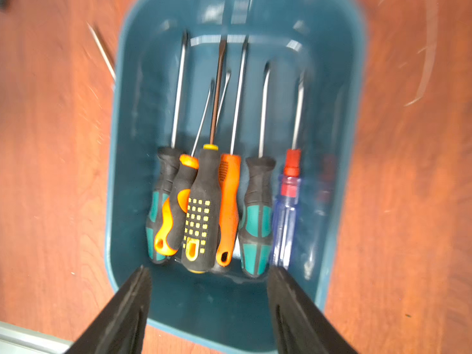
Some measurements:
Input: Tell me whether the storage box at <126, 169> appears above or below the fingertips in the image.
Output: The storage box at <126, 169> appears above the fingertips in the image.
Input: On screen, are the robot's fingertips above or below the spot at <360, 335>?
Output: In the image, the robot's fingertips are above the spot at <360, 335>.
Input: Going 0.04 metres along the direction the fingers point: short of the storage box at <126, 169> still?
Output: Yes.
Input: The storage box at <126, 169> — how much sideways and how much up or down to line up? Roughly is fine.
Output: Move the gripper 0.07 metres to the left and 0.00 metres up.
